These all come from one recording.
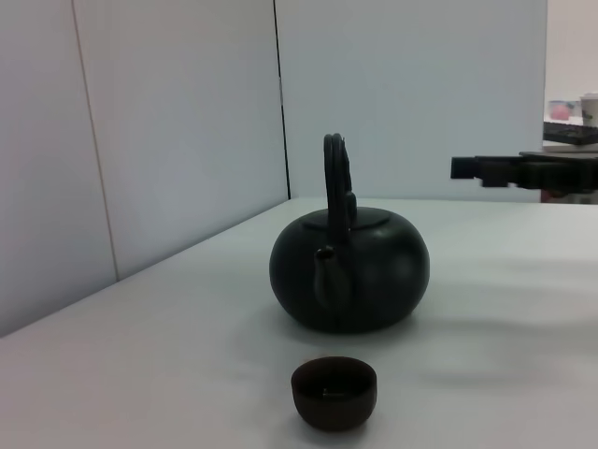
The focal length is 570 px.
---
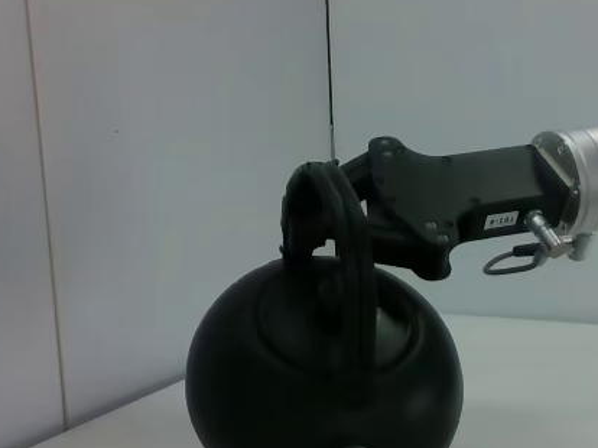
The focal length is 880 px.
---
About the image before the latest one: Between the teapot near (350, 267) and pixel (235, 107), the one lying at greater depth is pixel (235, 107).
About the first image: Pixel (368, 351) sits 0.436 m from the camera.
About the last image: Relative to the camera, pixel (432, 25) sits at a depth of 0.914 m.
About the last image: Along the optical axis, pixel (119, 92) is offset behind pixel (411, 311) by 0.314 m.
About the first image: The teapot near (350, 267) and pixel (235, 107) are 0.494 m apart.
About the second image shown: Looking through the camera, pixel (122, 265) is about 0.700 m away.
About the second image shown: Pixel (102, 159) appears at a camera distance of 0.681 m.
